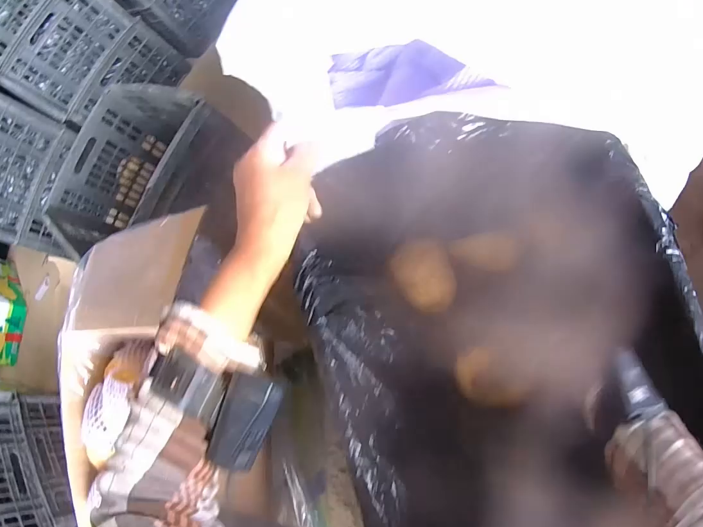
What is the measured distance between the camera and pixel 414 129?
1.287 ft

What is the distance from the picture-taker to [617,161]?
1.009 ft

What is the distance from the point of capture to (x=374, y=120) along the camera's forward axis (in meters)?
0.408

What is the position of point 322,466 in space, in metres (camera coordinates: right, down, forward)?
(-0.053, 0.302, 0.541)

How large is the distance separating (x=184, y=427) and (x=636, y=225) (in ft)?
1.329

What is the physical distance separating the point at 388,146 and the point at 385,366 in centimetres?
24.0

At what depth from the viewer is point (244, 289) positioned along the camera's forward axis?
0.901 ft

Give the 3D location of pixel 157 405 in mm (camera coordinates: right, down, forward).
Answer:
(-132, 87, 227)

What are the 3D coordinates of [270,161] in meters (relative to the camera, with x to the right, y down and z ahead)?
(-0.063, -0.078, 0.289)

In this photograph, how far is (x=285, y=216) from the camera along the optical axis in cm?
29.3

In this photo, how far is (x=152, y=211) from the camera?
0.565m

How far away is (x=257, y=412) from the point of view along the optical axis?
9.17 inches

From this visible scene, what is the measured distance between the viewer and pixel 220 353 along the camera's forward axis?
255mm

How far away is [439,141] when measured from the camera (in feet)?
1.365

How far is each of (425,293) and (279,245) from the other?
287mm
